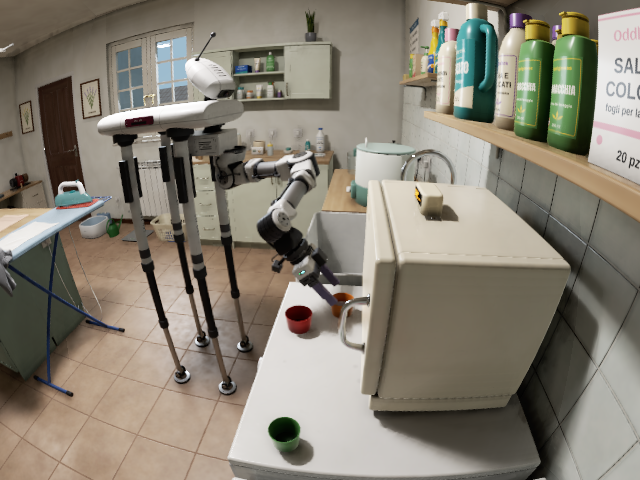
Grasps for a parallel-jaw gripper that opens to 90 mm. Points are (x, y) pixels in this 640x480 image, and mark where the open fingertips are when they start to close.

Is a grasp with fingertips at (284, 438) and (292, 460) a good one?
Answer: Yes

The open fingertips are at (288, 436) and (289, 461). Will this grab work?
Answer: Yes

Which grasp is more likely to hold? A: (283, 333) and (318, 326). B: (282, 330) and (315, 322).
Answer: A

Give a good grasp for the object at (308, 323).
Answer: [[281, 329], [317, 328]]

